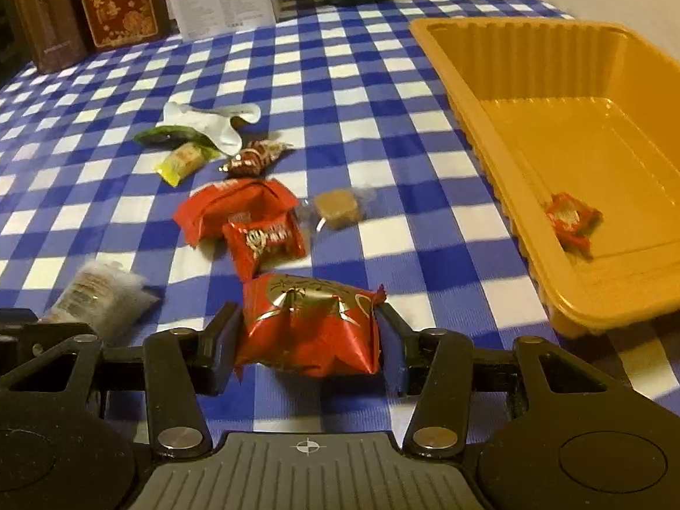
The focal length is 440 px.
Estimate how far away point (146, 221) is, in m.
0.28
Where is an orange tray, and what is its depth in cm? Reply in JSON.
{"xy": [580, 109], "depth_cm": 30.5}
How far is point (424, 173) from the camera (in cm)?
27.0
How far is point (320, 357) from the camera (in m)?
0.13
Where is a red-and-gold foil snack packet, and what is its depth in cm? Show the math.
Position in the image: (309, 327)
Edge pixels: (305, 374), (317, 279)
Size in pixels = √((317 − 305)² + (374 − 279)²) = 96 px
True size ≈ 3.1 cm
Depth = focal length × true size / size in pixels = 440 × 3.1 / 96 = 14.2 cm
